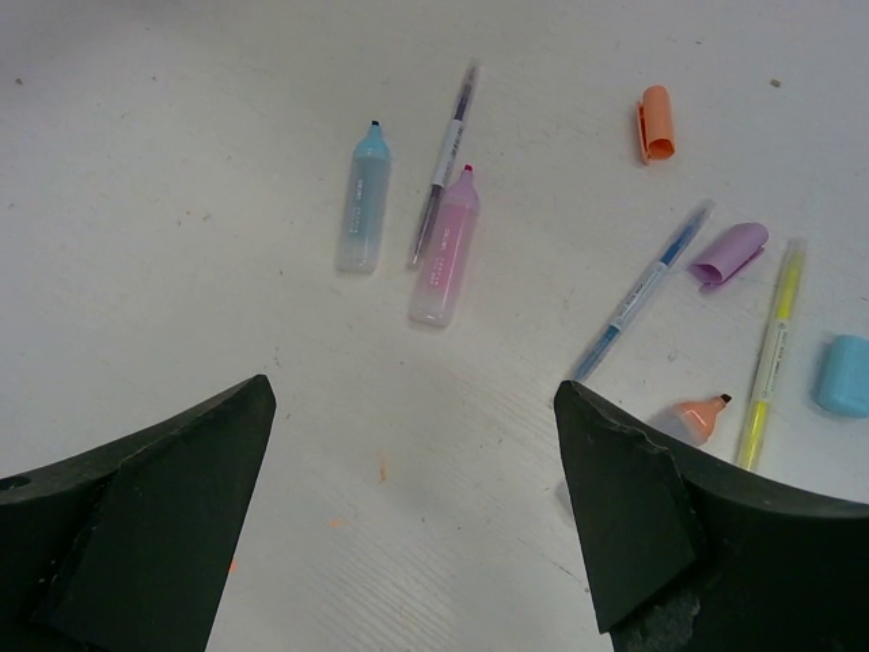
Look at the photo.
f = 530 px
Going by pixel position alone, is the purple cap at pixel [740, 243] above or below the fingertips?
Above.
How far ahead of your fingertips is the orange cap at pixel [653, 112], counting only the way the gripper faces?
Roughly 22.4 cm.
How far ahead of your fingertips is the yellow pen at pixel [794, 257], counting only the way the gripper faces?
Roughly 14.7 cm.
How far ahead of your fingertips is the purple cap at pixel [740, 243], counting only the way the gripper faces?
Roughly 14.1 cm.
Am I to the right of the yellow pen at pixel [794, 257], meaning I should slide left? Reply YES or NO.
NO.
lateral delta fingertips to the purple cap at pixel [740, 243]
17.3 cm to the right.
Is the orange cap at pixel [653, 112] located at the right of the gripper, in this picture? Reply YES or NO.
YES.
